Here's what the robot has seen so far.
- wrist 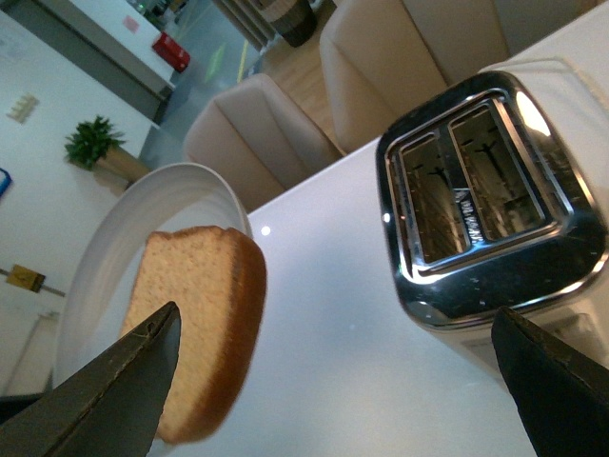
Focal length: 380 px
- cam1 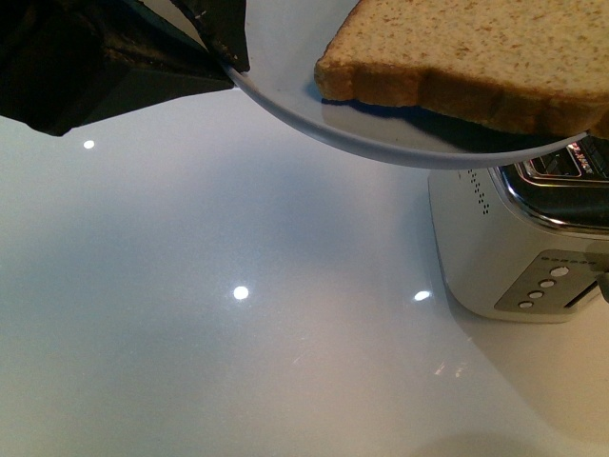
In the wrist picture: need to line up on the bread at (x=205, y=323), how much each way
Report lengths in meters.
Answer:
0.055 m to the left, 0.056 m down.
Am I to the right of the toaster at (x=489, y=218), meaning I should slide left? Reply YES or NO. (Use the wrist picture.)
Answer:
NO.
